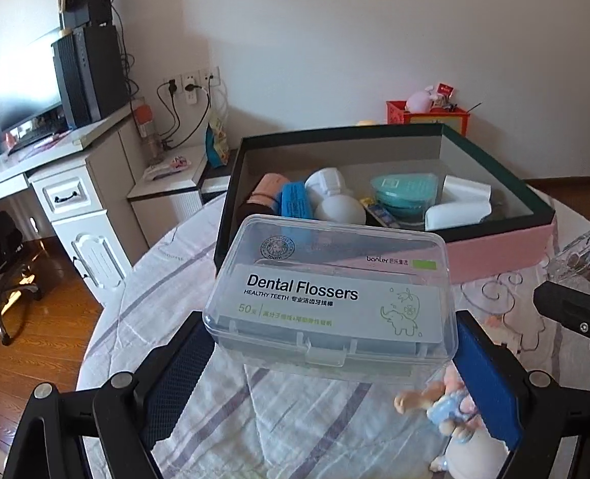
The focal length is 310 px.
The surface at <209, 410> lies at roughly 17.0 centimetres from the camera.
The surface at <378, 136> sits 38.8 centimetres from the camera.
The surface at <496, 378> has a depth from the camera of 6.6 centimetres.
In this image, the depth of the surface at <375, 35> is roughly 110.7 centimetres.
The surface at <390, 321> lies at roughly 9.4 centimetres from the camera.
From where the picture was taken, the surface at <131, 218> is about 109.7 centimetres away.
